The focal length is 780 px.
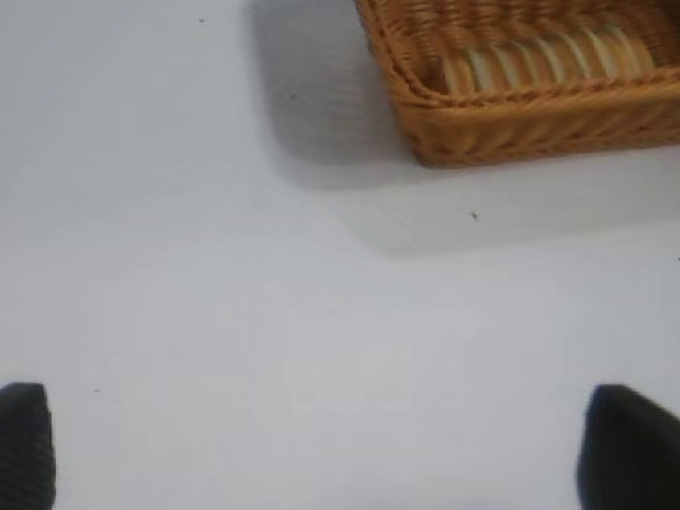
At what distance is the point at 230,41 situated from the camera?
1.649 ft

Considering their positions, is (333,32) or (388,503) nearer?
(388,503)

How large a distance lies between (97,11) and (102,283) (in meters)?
0.215

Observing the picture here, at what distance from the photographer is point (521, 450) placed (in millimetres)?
347

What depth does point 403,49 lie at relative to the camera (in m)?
0.492

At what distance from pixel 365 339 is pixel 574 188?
15.3cm

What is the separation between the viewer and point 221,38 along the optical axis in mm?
504

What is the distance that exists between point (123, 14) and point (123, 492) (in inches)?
12.55

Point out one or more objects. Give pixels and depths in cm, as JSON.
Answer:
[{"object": "basket", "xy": [558, 124], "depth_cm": 40.3}]

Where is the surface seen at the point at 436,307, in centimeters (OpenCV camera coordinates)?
(4.8, 2.6, 38.8)

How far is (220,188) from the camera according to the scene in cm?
42.9

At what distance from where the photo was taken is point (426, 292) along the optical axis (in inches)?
15.46

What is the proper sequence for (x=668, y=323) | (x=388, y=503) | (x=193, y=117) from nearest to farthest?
(x=388, y=503), (x=668, y=323), (x=193, y=117)

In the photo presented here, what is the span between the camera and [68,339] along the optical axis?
37.2 centimetres

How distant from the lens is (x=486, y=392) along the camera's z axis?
362 millimetres

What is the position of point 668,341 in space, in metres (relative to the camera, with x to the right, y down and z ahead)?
(0.159, 0.042, 0.383)

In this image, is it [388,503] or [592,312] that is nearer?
[388,503]

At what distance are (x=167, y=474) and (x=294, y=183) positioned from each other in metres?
0.173
